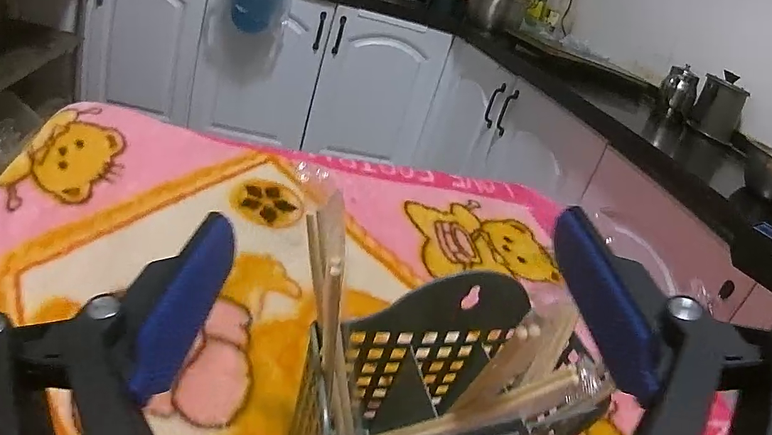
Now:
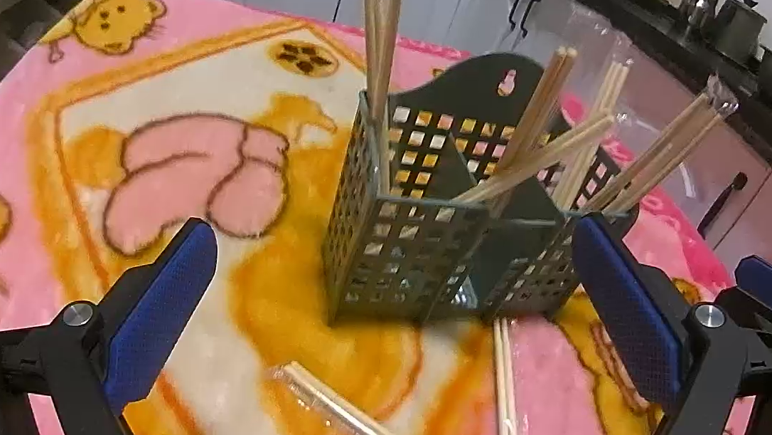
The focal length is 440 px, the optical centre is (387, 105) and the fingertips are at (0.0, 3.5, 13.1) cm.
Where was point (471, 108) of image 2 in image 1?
[433, 324]
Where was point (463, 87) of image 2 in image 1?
[422, 309]
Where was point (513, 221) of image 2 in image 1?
out of view
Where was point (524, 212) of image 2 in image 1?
[486, 432]
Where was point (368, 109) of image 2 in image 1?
[319, 352]
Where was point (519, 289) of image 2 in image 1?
out of view
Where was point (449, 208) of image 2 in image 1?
out of view
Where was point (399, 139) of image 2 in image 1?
[356, 356]
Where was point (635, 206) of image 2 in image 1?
[605, 396]
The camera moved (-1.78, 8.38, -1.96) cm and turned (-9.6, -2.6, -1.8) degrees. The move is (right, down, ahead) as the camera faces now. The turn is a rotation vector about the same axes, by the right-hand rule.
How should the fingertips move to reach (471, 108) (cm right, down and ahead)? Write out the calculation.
In image 1: (433, 324)
Lens distortion: too large to triangulate
Depth by eye ≈ 26.3 cm
Right of the camera = (x − centre x) × depth ÷ focal length = (471 − 387) × 26.3 ÷ 440 = 5.0 cm
Down from the camera = (y − centre y) × depth ÷ focal length = (108 − 105) × 26.3 ÷ 440 = 0.2 cm
Offset = (right, down, depth) − fingertips = (5.0, 0.2, 26.3) − (0.0, 3.5, 13.1) = (5.0, -3.3, 13.2) cm
Between the fingers? no
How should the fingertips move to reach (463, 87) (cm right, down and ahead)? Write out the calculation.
In image 1: (422, 309)
Lens distortion: too large to triangulate
Depth by eye ≈ 25.6 cm
Right of the camera = (x − centre x) × depth ÷ focal length = (463 − 387) × 25.6 ÷ 440 = 4.4 cm
Down from the camera = (y − centre y) × depth ÷ focal length = (87 − 105) × 25.6 ÷ 440 = -1.0 cm
Offset = (right, down, depth) − fingertips = (4.4, -1.0, 25.6) − (0.0, 3.5, 13.1) = (4.4, -4.5, 12.5) cm
Between the fingers? no
